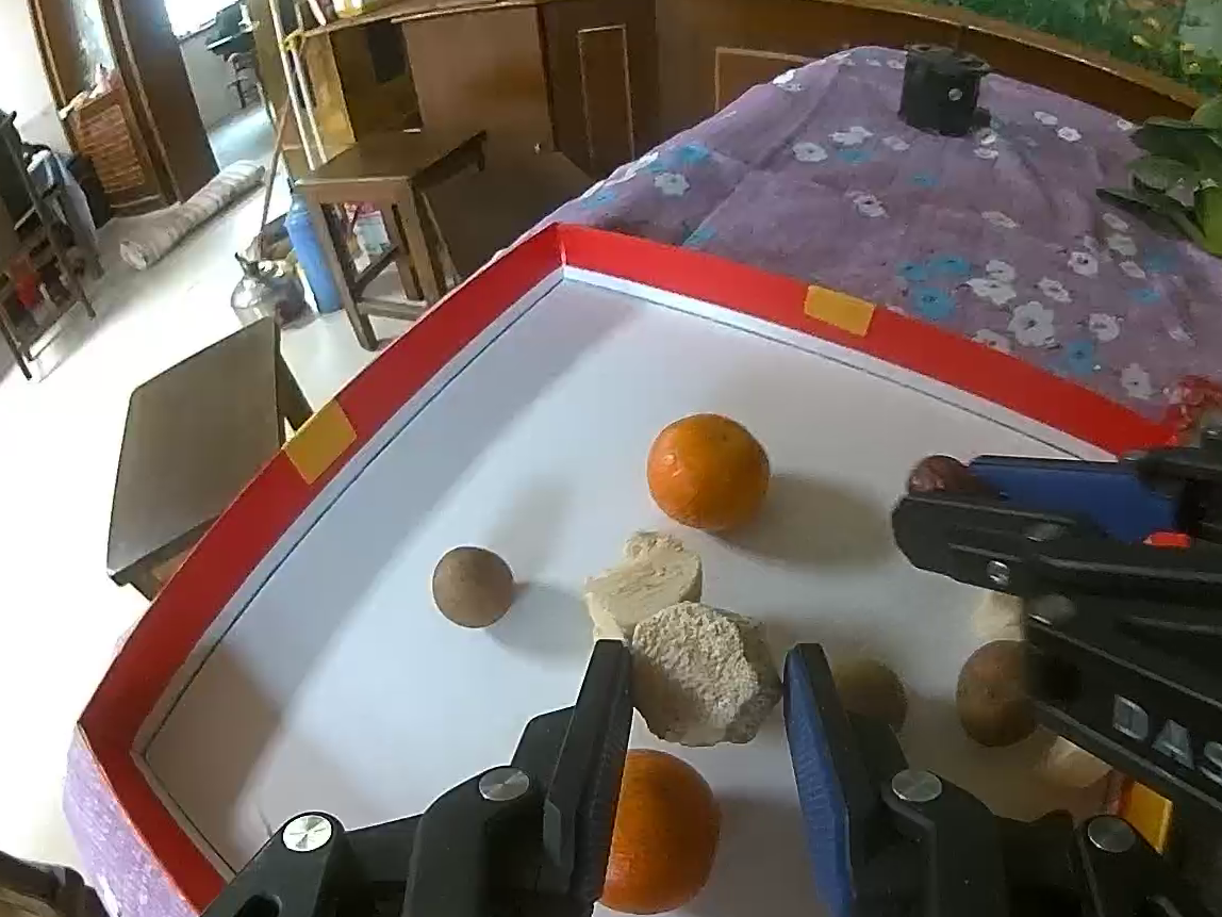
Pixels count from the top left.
Q: What displacement of the brown ball at pixel (472,586), in camera-frame left/right, up/down and forward/back, would make it coincide with the pale crumbly chunk at pixel (704,673)?
A: 5.8 centimeters to the right, 1.0 centimeters down and 3.9 centimeters back
Q: Quick check: is the brown ball more than 5 centimeters wide? Answer yes or no.
A: No
